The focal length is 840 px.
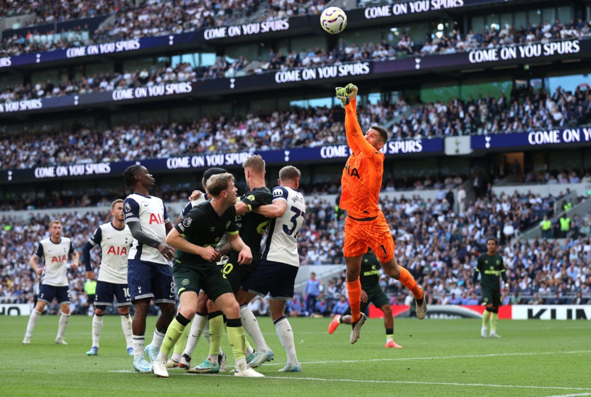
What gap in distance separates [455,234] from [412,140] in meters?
7.06

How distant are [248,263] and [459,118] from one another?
34554mm

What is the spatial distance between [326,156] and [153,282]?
34495mm

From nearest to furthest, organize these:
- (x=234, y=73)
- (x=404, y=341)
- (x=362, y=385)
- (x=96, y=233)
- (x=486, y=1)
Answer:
(x=362, y=385) < (x=96, y=233) < (x=404, y=341) < (x=486, y=1) < (x=234, y=73)

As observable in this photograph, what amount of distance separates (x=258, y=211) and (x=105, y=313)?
33185mm

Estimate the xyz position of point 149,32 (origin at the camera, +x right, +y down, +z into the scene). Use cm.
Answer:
(-947, -1076, 5462)

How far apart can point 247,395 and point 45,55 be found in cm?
5386

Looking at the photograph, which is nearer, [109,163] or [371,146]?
[371,146]

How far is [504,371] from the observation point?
10.9 metres

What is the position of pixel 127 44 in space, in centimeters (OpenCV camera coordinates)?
(-1077, -990, 5425)

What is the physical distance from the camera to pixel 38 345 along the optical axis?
1753 cm

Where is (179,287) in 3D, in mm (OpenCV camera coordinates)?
(-1320, 1014, 9633)

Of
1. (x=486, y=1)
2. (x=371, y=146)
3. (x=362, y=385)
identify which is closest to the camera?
(x=362, y=385)

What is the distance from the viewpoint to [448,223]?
38.3 meters

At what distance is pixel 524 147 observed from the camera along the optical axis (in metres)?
40.2

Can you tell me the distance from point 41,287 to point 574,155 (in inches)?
1200

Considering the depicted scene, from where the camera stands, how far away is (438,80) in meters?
46.2

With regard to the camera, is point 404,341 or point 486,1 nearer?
point 404,341

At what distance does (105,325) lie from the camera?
28281 millimetres

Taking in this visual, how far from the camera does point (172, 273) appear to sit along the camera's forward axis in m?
10.5

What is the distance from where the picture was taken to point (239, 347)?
31.9 feet

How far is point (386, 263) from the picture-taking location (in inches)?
472

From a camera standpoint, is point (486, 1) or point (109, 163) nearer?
point (486, 1)
